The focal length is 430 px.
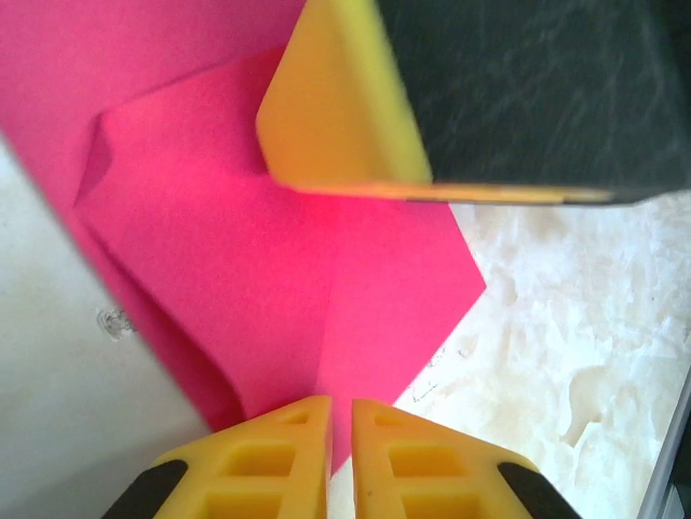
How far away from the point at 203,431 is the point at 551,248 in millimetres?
149

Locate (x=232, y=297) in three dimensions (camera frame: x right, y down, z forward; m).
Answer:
(-0.022, 0.007, 0.088)

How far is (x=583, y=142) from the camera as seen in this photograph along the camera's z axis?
52mm

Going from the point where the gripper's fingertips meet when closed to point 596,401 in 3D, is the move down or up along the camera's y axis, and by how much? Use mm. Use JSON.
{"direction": "down", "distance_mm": 26}

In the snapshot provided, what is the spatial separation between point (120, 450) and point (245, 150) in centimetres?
6.3

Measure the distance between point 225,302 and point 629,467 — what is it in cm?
21.7

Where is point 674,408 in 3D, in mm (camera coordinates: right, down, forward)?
(195, 84, 244)

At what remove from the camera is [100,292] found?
0.244 feet

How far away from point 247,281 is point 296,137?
0.032 meters

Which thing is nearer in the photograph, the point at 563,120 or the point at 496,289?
the point at 563,120

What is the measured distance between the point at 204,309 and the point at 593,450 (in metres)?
0.180

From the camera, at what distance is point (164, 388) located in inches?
3.13

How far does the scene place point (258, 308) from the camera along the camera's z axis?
9.2cm

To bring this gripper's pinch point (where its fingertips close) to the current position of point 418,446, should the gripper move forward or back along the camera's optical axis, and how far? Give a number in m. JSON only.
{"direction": "back", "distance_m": 0.024}

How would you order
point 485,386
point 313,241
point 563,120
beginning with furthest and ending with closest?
1. point 485,386
2. point 313,241
3. point 563,120

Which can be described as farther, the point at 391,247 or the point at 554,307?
the point at 554,307

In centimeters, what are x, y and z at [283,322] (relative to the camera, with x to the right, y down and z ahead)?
(-1.2, 1.3, 9.5)

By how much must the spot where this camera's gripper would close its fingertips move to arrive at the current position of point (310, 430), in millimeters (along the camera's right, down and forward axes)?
(-6, -5, -20)

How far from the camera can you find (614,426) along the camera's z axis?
194mm

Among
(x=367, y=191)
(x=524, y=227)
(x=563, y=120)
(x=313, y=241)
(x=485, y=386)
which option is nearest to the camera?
(x=563, y=120)

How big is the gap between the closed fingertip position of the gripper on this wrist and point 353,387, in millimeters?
13

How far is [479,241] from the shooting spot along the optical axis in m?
0.143

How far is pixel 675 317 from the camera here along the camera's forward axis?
259 millimetres

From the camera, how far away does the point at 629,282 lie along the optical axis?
220 mm

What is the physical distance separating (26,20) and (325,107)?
0.053 meters

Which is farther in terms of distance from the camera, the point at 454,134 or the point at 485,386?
the point at 485,386

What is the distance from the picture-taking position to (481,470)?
0.061 meters
